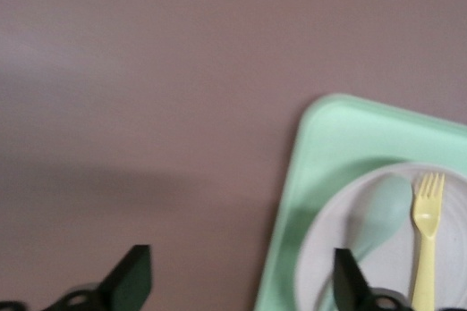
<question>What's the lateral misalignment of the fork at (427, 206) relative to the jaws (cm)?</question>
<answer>Right by 15.4 cm.</answer>
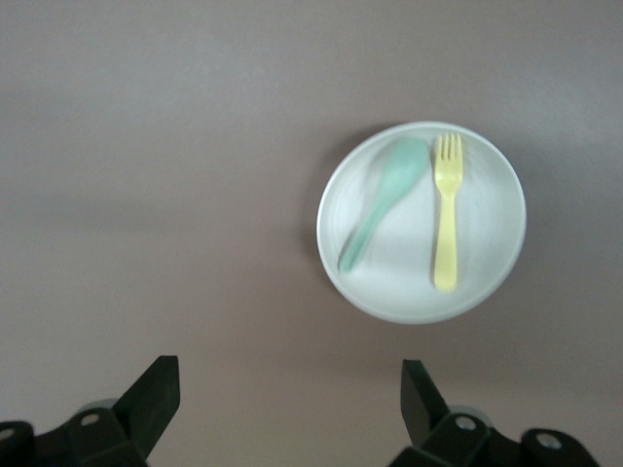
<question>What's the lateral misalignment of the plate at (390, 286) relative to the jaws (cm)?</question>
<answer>Right by 9.2 cm.</answer>
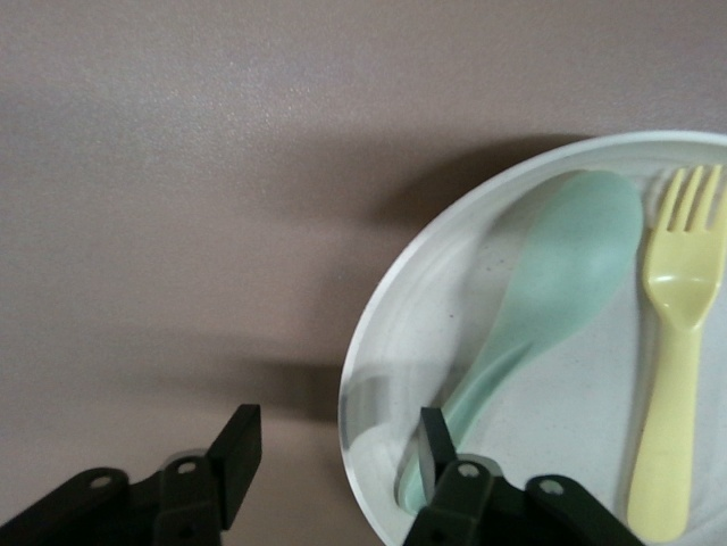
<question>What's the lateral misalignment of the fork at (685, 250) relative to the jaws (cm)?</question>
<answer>Right by 12.6 cm.</answer>
